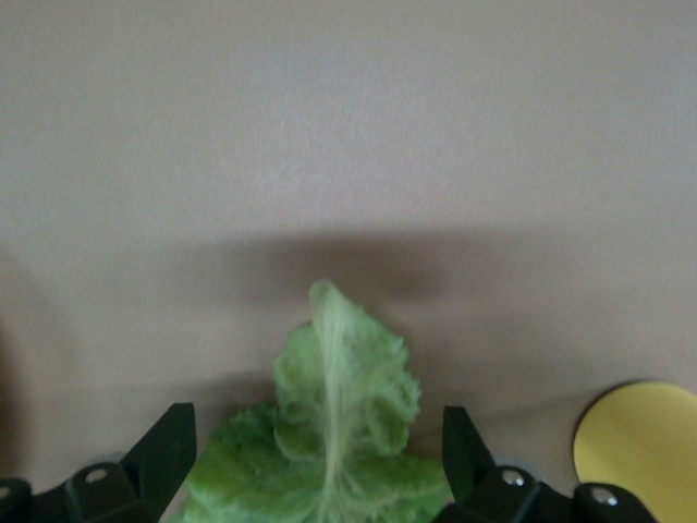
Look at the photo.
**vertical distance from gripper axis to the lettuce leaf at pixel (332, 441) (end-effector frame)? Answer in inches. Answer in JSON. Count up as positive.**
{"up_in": -0.5}

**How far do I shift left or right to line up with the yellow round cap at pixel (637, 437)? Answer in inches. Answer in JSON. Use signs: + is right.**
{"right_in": 4.7}

